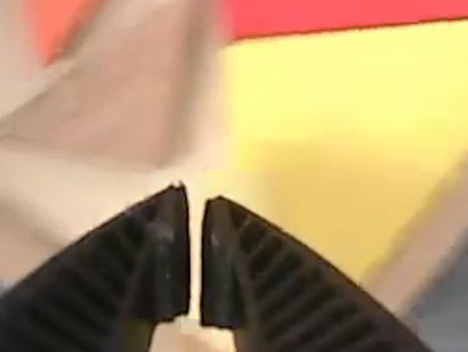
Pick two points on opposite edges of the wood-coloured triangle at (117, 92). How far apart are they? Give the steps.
Real size ≈ 2.6 cm
Opposite edges: (84, 52), (171, 156)
Size in the image = √((171 - 84)² + (156 - 52)²) = 136 px
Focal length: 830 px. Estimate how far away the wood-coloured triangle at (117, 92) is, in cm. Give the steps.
Distance from the camera = focal length × real size / size in the image = 830 × 2.6 / 136 = 15.9 cm
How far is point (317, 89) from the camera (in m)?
0.15
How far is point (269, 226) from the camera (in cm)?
11.7
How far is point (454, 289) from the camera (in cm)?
17.2
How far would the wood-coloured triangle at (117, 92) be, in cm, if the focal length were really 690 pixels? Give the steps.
Distance from the camera = focal length × real size / size in the image = 690 × 2.6 / 136 = 13.2 cm
